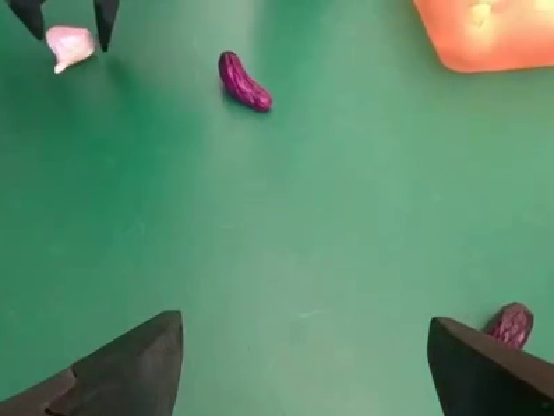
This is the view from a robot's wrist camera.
Would you say the purple eggplant at column 240, row 84 is less than 47 centimeters from the gripper's fingertips? Return a boolean. Answer: True
what's the forward distance to the white garlic bulb from the fingertips along the tool axis Answer: Around 29.7 centimeters.
Align with the white garlic bulb: left or right? Answer: Left.
Looking through the gripper camera, what's the vertical distance between the gripper's aim line and the white garlic bulb? Answer: Up 9.0 centimeters.
